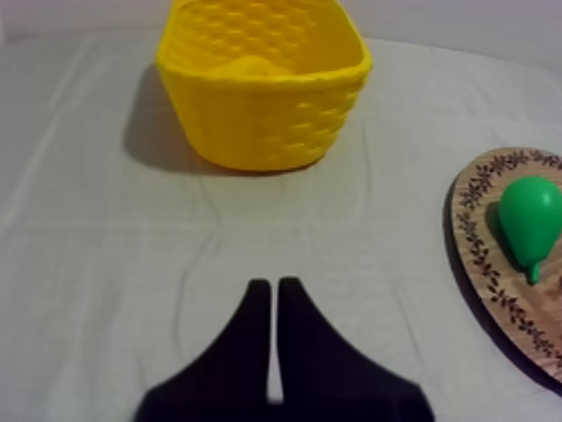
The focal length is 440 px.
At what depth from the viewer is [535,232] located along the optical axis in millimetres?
344

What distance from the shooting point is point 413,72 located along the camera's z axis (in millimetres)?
616

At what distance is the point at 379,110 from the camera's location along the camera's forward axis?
528 mm

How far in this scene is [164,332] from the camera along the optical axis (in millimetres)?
297

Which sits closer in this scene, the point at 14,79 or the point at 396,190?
the point at 396,190

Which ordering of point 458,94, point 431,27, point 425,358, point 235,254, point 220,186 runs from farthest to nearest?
point 431,27
point 458,94
point 220,186
point 235,254
point 425,358

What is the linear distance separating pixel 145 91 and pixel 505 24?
2.017ft

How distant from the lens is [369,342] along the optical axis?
304mm

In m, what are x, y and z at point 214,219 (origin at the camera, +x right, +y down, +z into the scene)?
(-0.058, 0.007, 0.379)

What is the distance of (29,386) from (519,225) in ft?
1.39

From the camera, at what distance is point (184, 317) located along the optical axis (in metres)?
0.31

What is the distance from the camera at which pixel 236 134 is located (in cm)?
37.6

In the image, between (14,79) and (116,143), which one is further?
(14,79)

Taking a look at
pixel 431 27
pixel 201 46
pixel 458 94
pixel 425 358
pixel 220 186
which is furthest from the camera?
pixel 431 27

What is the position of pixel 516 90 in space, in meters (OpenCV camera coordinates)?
(0.390, -0.199, 0.620)

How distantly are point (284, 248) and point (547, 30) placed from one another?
682 mm

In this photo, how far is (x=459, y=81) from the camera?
61.3cm

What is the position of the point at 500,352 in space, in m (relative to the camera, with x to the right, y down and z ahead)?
(0.175, 0.112, 0.299)

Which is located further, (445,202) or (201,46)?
(201,46)

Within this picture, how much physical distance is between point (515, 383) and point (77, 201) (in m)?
0.41

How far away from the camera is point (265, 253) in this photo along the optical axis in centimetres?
35.8

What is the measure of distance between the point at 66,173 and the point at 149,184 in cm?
9.5

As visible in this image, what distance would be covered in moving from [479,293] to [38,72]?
2.046 feet
